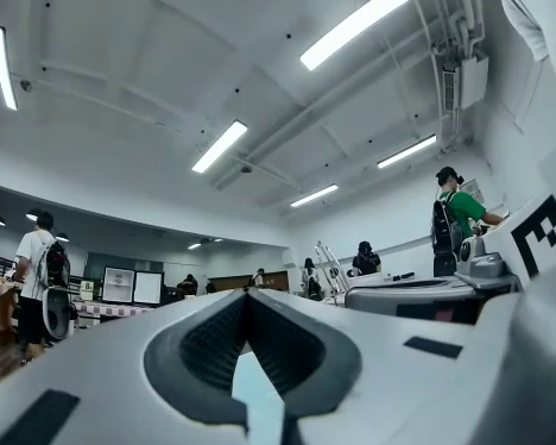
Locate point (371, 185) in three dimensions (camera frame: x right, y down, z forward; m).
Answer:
(2.506, -0.942, 4.609)

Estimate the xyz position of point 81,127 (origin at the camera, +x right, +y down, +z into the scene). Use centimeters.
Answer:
(-355.4, -169.7, 179.5)

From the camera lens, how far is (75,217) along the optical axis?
3.328 meters

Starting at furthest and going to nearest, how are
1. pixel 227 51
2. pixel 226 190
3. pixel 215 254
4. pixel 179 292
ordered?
1. pixel 215 254
2. pixel 226 190
3. pixel 179 292
4. pixel 227 51

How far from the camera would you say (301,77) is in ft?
6.825

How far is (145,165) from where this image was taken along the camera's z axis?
281.0 centimetres

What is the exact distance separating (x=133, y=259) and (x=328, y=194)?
6.237 m

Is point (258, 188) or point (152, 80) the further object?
point (258, 188)

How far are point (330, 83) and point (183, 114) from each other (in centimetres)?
235.3

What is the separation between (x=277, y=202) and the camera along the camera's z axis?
16.268 ft

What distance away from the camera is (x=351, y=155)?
3.669 meters

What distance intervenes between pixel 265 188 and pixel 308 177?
3.675ft

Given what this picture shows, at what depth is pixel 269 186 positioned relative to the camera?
14.871 feet

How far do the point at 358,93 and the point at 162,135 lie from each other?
3.328m

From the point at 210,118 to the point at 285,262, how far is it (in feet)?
14.808

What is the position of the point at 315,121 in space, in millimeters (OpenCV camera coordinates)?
(641, -1566, 2611)

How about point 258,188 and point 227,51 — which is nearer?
point 227,51

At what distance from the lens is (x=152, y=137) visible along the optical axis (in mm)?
2543

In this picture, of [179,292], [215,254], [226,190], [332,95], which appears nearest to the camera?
[332,95]

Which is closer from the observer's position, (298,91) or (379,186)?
(298,91)

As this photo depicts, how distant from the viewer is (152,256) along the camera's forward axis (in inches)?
183.52

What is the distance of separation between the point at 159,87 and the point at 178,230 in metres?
2.549

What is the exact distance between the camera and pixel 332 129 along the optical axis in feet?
9.713
